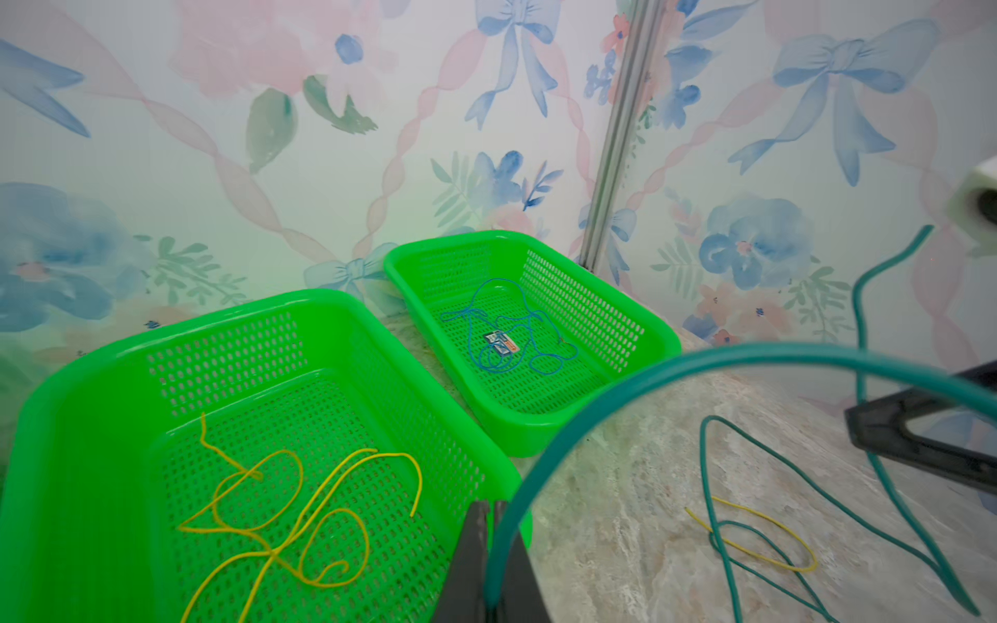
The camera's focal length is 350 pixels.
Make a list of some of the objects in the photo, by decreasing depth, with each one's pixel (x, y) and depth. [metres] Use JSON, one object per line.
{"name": "small printed card", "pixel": [500, 340], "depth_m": 0.524}
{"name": "blue string", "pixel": [488, 359], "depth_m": 0.491}
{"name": "green plastic basket", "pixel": [522, 409], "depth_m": 0.423}
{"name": "green plastic basket", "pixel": [108, 461], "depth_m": 0.296}

